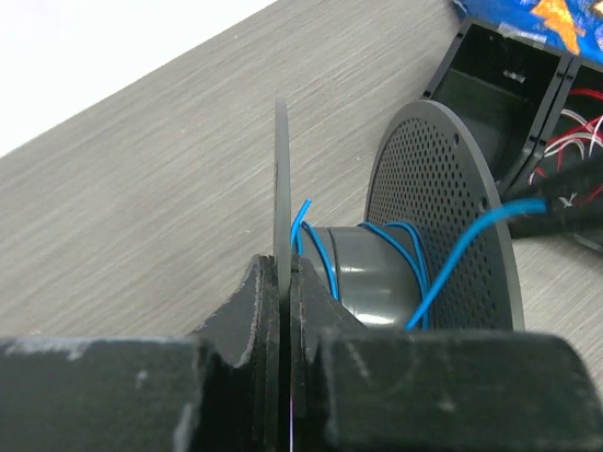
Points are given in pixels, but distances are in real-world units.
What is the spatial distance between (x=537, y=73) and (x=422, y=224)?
0.41 metres

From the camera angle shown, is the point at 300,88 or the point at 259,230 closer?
the point at 259,230

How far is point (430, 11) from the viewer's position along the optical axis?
584 millimetres

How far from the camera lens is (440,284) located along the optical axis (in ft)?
0.52

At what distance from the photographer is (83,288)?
1.496 feet

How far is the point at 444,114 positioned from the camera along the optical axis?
0.535 feet

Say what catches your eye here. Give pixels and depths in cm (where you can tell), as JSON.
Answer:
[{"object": "strand", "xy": [467, 240]}, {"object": "grey hub", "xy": [371, 274], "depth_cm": 17.6}]

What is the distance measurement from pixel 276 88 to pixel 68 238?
1.003ft

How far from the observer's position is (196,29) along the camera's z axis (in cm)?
59.0

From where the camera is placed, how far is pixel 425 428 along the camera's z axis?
0.03 m

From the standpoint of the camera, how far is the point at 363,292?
0.564 feet

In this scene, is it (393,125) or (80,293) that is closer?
(393,125)

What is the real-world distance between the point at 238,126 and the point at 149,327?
0.25 meters

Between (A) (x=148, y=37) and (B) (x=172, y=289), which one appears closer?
(B) (x=172, y=289)

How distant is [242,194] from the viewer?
1.613 ft

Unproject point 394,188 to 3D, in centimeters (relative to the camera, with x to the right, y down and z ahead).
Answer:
(4.7, -1.9, 21.7)

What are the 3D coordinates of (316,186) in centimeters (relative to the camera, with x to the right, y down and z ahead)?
(1.7, -4.5, 49.3)

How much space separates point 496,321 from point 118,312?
16.14 inches
